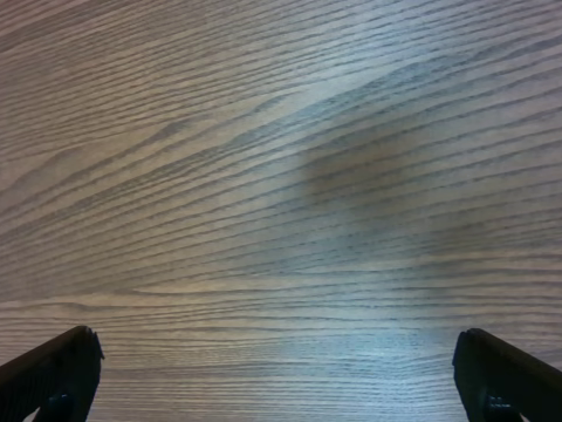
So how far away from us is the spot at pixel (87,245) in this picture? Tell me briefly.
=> Along the camera's viewing axis, the spot at pixel (87,245) is 12.2 in out.
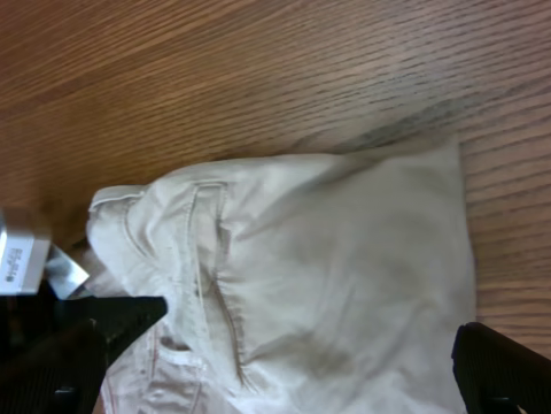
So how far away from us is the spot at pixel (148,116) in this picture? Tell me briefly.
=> Along the camera's viewing axis, the spot at pixel (148,116) is 11.6 in out.
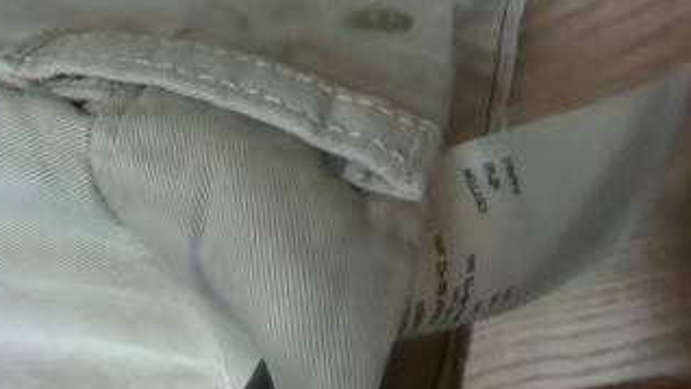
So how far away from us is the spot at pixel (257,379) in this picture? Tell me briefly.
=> Along the camera's viewing axis, the spot at pixel (257,379) is 3.4 in out.
